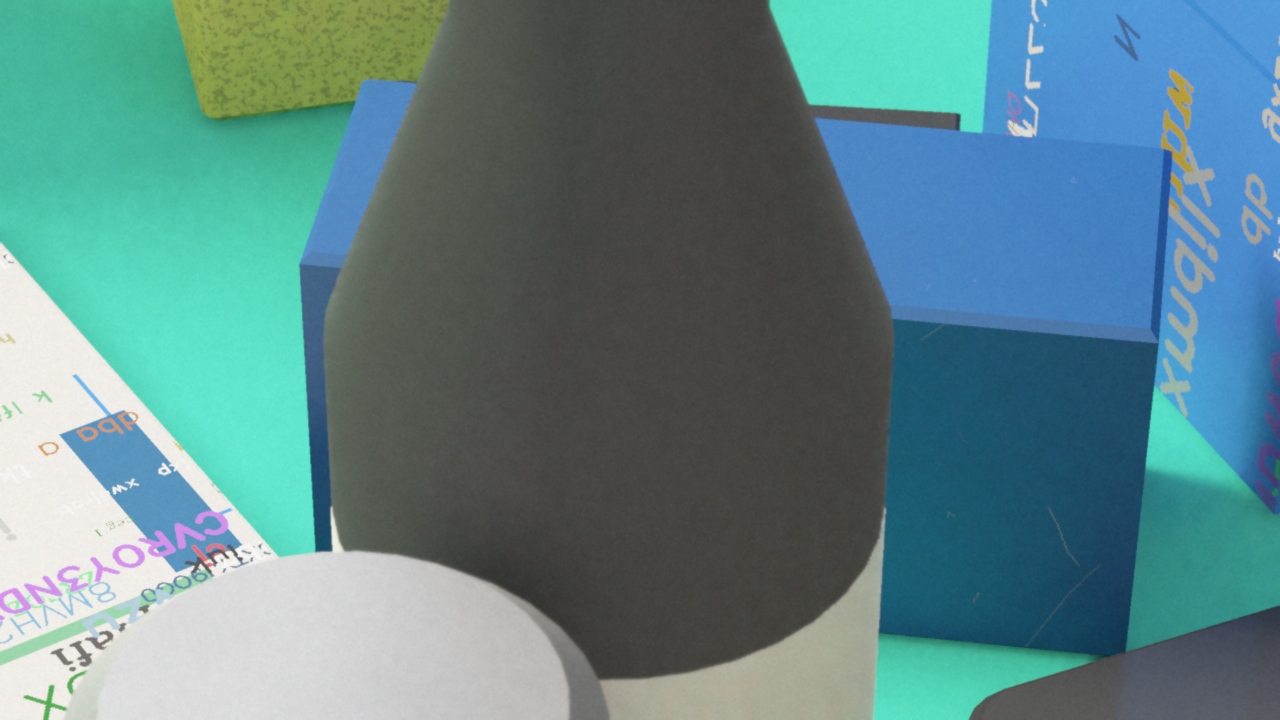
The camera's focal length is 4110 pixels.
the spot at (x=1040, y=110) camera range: 65.5 cm.
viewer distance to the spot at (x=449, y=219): 40.5 cm.
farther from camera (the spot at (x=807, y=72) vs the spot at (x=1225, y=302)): The spot at (x=807, y=72).
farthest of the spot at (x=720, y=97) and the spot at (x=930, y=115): The spot at (x=930, y=115).
